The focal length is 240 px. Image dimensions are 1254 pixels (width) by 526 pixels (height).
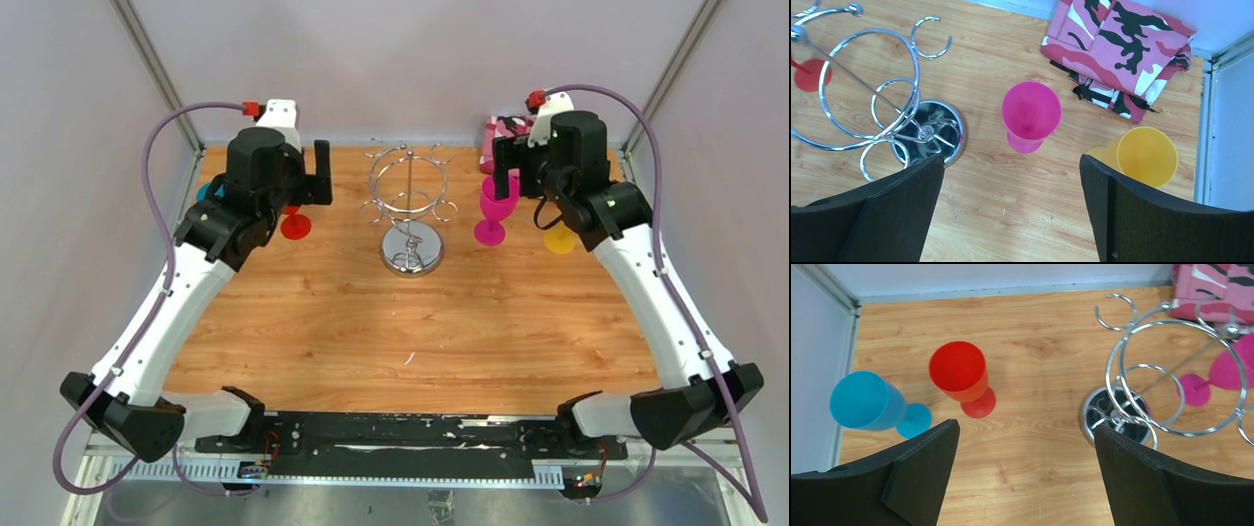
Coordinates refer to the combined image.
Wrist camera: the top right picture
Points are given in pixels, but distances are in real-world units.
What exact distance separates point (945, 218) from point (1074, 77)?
0.380 meters

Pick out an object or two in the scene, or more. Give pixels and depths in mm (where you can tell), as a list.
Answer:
- folded camouflage cloth [1123,49]: 446 mm
- yellow glass [1147,155]
- magenta glass [1031,114]

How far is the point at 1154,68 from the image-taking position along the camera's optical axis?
43.2cm

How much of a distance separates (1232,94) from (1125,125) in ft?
0.845

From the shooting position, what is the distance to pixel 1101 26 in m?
0.453

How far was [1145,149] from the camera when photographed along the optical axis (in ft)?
1.143

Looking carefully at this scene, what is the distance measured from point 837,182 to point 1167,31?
699 millimetres

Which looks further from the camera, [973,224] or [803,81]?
[803,81]

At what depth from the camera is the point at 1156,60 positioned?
433 mm

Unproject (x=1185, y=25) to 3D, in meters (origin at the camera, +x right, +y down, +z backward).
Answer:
(0.332, -0.210, -0.467)

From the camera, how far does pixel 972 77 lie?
0.504m

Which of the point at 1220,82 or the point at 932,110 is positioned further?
the point at 1220,82

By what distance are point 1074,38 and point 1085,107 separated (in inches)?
5.63

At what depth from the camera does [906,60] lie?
19.97 inches

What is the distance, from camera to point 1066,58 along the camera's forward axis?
48.1 centimetres

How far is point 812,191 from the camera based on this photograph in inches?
17.26

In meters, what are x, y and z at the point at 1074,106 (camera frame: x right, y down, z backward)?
(0.114, -0.049, -0.497)

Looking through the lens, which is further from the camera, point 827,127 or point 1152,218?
point 827,127
